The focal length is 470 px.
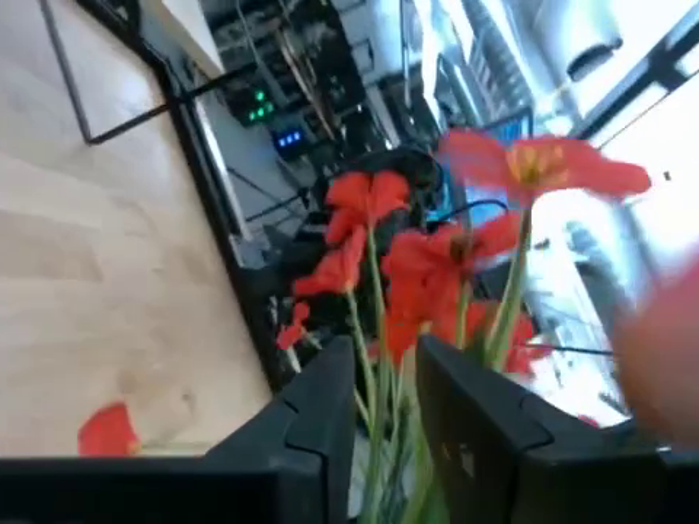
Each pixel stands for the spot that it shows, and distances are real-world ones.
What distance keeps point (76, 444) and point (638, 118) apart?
3685mm

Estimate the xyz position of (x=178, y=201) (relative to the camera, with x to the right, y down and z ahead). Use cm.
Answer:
(-21.8, -7.7, 59.3)

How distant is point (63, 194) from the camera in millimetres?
372

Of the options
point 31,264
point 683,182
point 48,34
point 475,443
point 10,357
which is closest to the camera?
point 475,443

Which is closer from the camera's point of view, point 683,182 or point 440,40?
point 683,182

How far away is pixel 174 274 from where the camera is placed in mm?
506

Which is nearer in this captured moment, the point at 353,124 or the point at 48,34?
the point at 48,34

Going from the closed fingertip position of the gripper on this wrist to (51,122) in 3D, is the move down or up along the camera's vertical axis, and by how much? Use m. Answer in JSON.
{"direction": "up", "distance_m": 0.139}

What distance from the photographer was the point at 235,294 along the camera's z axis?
661 mm

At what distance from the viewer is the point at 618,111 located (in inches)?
124.33

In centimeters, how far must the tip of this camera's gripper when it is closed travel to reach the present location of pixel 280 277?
55.8

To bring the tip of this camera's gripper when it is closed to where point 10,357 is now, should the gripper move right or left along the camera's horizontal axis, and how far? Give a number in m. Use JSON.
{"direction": "left", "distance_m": 0.205}

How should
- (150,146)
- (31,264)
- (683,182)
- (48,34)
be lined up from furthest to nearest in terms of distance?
(683,182) → (150,146) → (48,34) → (31,264)

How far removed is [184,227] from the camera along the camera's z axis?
0.582 meters

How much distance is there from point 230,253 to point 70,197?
29.5 cm

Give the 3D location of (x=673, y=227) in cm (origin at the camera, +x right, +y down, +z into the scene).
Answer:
(211.3, -22.3, 311.2)

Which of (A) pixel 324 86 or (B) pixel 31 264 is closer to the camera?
(B) pixel 31 264

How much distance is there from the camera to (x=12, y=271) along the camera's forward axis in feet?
0.959

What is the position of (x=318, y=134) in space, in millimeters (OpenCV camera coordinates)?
(-330, -1315, 4881)

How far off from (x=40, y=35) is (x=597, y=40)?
431.3 centimetres

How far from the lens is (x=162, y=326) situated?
1.447 ft

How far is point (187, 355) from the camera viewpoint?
46.6cm

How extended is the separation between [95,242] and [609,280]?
4101 mm

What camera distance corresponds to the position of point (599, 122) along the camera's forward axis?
3229mm

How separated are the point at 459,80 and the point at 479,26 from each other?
49.5 centimetres

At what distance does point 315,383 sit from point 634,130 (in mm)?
3776

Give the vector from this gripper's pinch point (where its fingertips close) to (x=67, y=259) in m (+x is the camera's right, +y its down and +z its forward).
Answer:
(-0.220, -0.022, 0.238)
